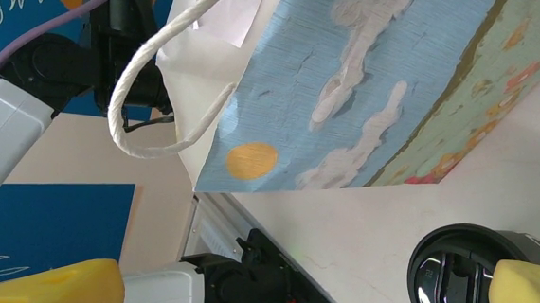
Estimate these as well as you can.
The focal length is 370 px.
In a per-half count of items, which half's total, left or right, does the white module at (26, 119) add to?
left
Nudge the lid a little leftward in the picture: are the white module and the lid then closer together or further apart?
closer together
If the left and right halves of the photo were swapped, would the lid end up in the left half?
yes
